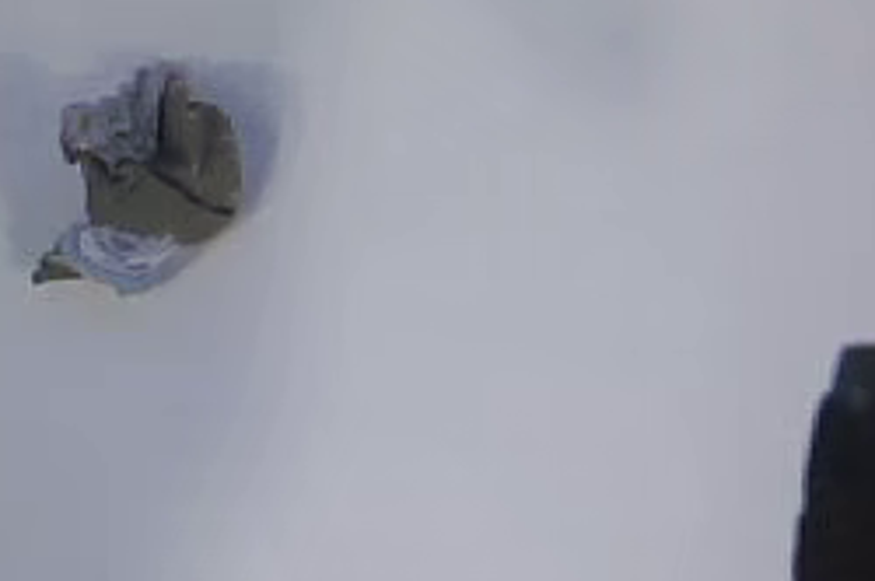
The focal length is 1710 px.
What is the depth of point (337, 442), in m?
0.326
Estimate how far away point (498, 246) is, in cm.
32.6
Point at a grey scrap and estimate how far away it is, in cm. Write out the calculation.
Position in the image: (155, 145)
Edge pixels: (127, 291), (168, 67)
Size in the image = √((168 − 127)² + (291 − 67)²) = 228 px
Physical size ≈ 4.2 cm
Distance = focal length × physical size / size in the image = 1710 × 4.2 / 228 = 31.5 cm
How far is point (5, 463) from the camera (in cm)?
32.6
